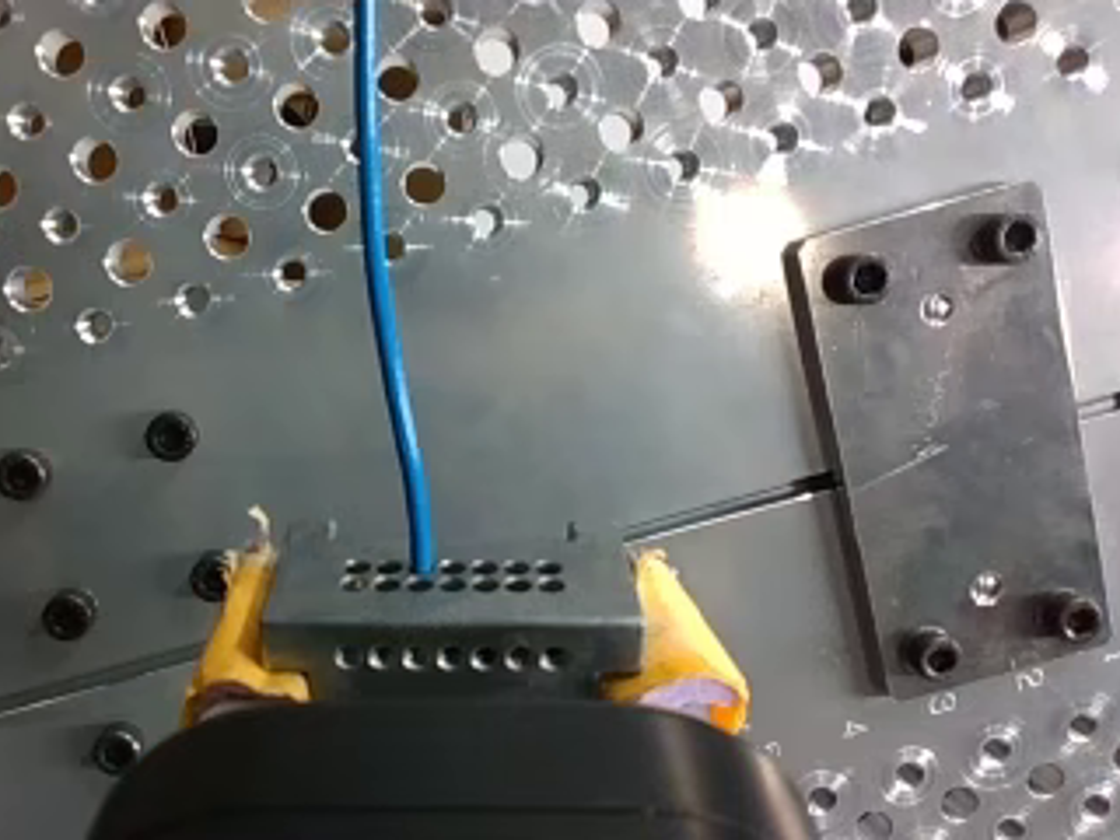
Find a bolted metal plate. Give the pixel, then the depth in inches. Don't guess: give null if it isn't shown.
(960, 435), 8.5 inches
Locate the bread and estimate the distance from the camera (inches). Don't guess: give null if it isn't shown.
null
